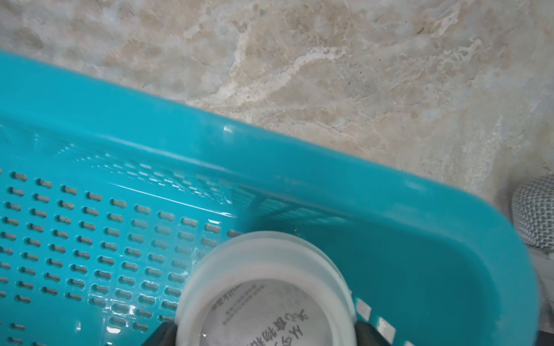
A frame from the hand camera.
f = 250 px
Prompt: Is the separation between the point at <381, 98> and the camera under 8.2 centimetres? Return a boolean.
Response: false

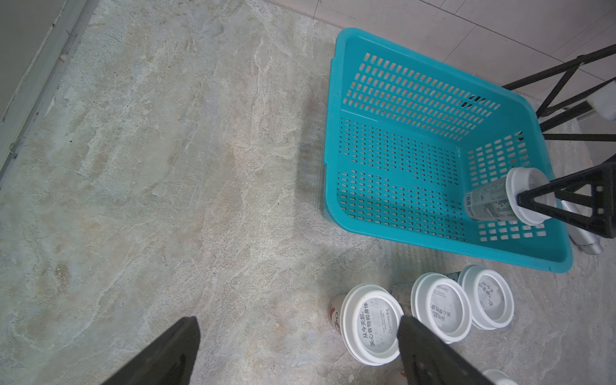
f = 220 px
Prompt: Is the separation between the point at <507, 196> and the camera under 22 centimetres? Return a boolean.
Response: false

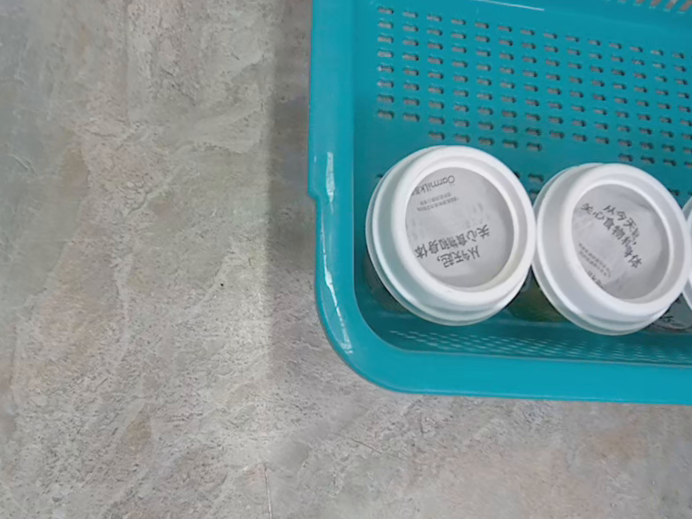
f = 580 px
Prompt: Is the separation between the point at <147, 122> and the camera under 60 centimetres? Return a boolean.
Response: true

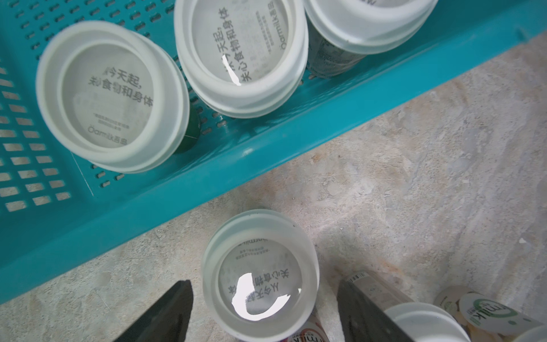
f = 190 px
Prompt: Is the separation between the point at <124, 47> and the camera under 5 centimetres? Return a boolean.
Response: false

